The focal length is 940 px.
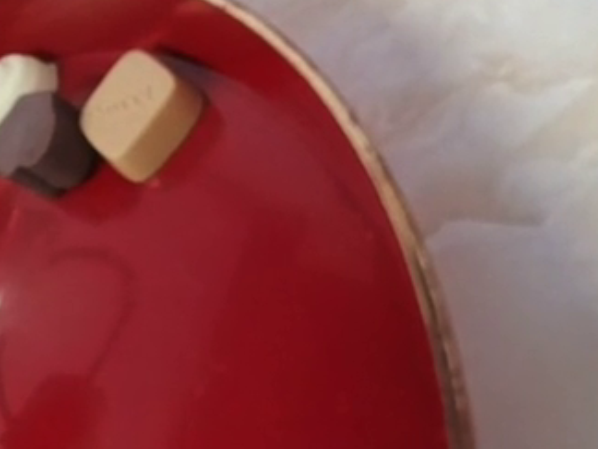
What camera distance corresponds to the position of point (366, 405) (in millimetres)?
157

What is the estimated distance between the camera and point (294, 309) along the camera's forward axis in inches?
6.87

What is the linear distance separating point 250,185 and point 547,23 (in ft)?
0.220

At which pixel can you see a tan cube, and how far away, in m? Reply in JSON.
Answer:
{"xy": [141, 111], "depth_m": 0.207}

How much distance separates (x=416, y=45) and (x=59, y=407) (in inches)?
4.27

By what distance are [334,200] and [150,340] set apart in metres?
0.050

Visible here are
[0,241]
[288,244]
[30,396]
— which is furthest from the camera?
[0,241]

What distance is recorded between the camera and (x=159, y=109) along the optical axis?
0.671 feet

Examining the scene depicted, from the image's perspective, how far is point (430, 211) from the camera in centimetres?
17.2

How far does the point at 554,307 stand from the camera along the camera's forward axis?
0.496ft

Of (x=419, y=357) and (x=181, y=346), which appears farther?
(x=181, y=346)

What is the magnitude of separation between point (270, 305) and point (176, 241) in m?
0.032

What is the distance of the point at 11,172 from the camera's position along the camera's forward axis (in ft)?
0.706

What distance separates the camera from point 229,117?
8.04 inches

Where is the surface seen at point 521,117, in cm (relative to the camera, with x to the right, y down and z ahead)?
(4.0, -1.9, 16.9)

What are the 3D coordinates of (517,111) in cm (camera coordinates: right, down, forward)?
(4.0, -2.0, 17.0)

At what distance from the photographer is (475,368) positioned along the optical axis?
155 millimetres

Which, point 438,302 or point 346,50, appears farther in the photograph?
point 346,50
